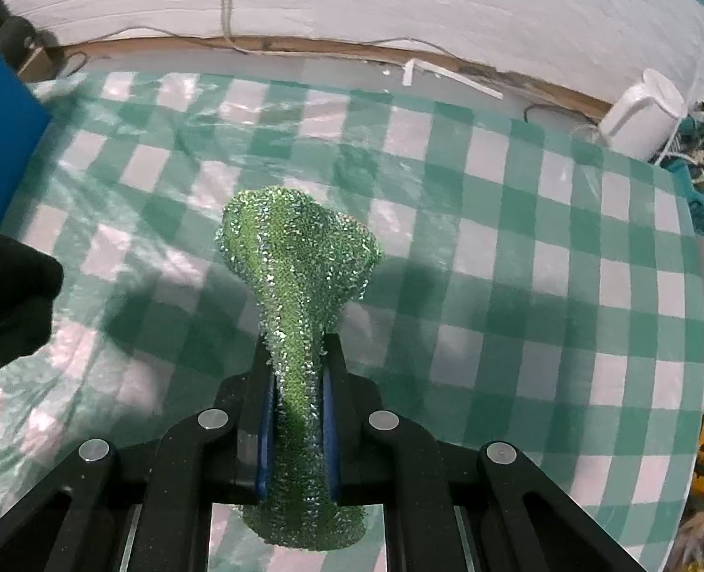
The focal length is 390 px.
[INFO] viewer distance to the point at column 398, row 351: 9 inches
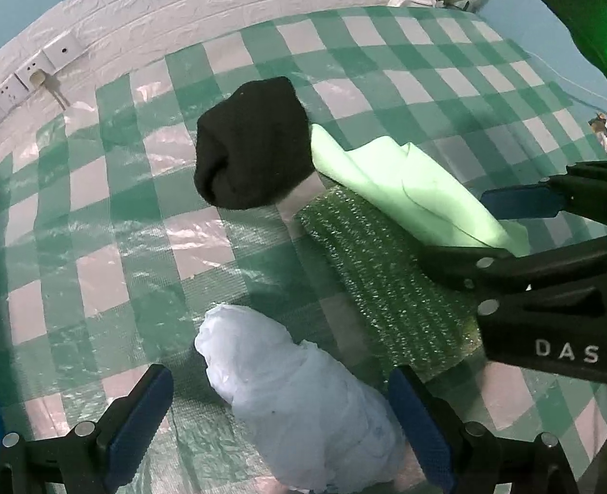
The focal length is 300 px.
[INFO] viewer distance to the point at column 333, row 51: 8 inches
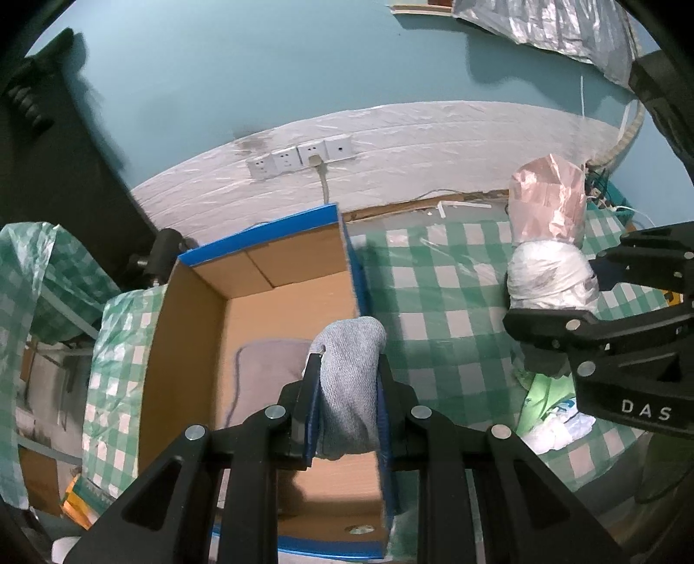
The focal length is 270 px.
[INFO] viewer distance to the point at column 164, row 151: 25 inches
